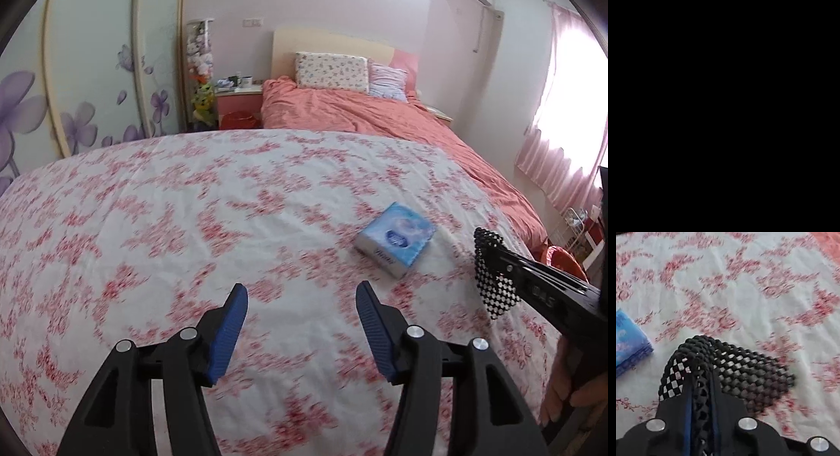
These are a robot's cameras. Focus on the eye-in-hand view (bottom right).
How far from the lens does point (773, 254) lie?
0.266 m

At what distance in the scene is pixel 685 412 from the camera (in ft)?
0.276

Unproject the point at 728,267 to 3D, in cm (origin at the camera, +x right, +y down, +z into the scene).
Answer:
(0.1, -8.6, 25.1)

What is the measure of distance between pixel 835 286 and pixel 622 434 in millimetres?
239

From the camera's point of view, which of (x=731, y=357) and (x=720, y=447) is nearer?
(x=720, y=447)

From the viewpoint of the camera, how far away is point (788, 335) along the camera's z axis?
18.6 centimetres

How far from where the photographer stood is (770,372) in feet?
0.485

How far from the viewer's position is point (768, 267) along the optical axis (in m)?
0.249

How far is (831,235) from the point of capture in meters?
0.829

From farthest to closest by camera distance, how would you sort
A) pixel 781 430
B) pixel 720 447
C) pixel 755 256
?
pixel 755 256 → pixel 781 430 → pixel 720 447

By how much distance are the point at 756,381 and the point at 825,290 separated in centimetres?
14.0

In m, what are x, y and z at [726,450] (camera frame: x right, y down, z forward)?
(0.000, 0.034, 0.068)

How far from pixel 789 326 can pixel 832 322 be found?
0.138ft

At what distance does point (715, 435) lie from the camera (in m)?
0.074

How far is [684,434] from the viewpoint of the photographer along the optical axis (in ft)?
0.239

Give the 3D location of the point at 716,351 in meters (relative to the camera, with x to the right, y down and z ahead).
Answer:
(-0.007, 0.005, 0.146)

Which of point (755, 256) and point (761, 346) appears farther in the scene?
point (755, 256)

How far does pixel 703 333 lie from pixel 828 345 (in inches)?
4.11

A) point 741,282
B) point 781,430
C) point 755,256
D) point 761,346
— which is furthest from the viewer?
point 755,256

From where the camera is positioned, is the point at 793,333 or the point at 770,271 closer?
the point at 793,333

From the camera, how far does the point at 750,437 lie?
7.1cm

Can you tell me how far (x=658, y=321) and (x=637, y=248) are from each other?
168mm

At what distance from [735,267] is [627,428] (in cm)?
19.6
